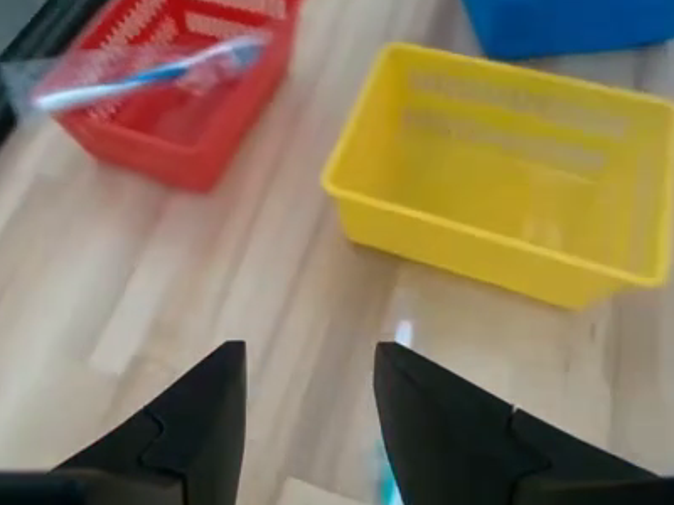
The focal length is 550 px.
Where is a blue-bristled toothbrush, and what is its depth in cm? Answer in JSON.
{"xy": [238, 51], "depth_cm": 35.0}
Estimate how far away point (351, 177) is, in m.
0.289
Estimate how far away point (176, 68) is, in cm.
32.7
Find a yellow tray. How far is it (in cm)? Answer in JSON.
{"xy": [501, 175], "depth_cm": 32.0}
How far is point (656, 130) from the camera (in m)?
0.275
